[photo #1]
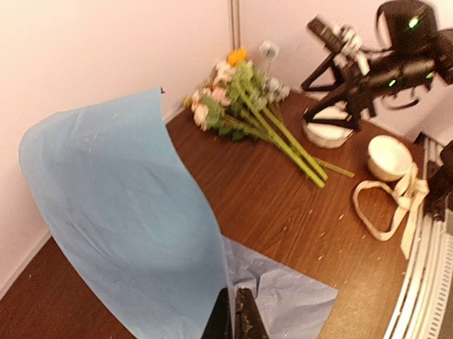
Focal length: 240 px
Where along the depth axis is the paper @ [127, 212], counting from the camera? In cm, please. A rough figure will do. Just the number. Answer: 19
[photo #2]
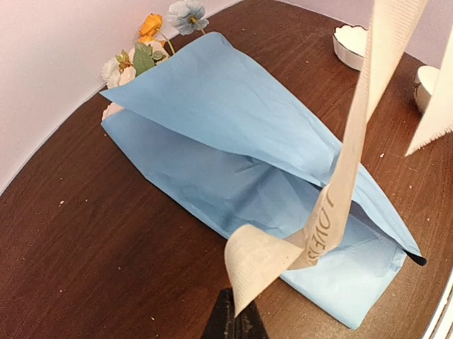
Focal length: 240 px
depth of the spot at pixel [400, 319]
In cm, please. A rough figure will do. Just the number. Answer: 20
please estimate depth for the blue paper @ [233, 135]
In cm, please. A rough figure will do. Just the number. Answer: 22
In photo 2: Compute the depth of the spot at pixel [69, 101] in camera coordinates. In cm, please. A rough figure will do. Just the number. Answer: 42
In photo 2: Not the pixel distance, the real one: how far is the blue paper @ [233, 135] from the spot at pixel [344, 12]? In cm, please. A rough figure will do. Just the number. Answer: 60
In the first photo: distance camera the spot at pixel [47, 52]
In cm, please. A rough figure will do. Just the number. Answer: 32
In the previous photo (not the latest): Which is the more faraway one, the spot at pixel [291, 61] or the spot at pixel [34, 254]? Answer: spot at pixel [291, 61]
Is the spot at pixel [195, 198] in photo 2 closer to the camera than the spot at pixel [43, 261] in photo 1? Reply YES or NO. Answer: YES
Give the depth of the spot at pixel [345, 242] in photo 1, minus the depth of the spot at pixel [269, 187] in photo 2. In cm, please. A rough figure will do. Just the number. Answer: 14
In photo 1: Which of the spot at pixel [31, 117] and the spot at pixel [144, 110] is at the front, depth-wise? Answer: spot at pixel [144, 110]
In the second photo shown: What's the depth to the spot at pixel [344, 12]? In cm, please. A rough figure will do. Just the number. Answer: 51
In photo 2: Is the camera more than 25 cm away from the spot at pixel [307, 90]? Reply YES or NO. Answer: YES
